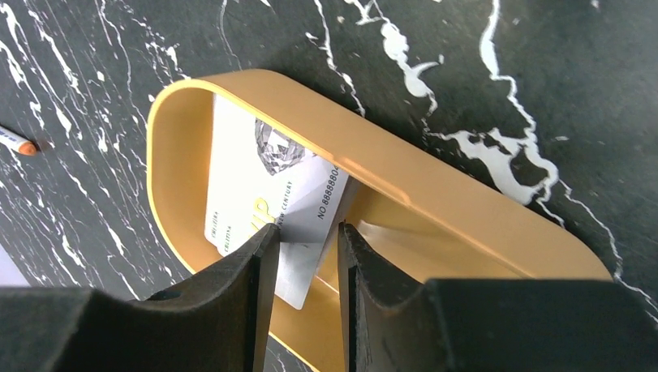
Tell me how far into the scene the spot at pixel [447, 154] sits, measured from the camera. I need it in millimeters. Estimated at 131 millimeters.
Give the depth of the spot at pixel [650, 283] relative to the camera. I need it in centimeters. Approximately 11.4 centimeters.
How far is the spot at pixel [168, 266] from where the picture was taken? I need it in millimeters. I'd say 280 millimeters.
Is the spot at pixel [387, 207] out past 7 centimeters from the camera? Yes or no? yes
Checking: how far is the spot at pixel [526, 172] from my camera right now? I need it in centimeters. Around 12.0 centimeters.
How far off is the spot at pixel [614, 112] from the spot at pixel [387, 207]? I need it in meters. About 0.081 meters, straight-line.
